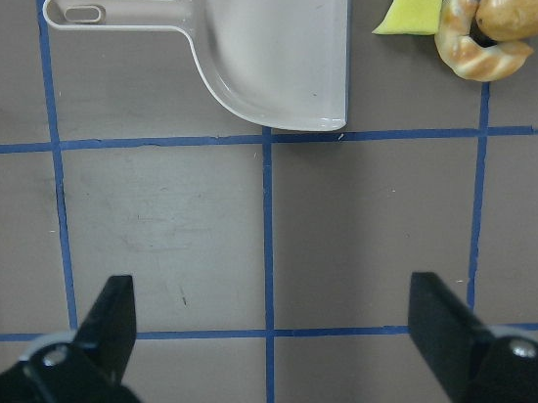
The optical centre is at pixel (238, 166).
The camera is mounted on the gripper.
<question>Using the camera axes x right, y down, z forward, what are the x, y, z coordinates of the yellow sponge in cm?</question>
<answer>(17.3, -15.5, 45.0)</answer>
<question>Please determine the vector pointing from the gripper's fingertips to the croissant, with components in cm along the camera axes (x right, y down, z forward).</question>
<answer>(22.6, -14.6, 30.5)</answer>
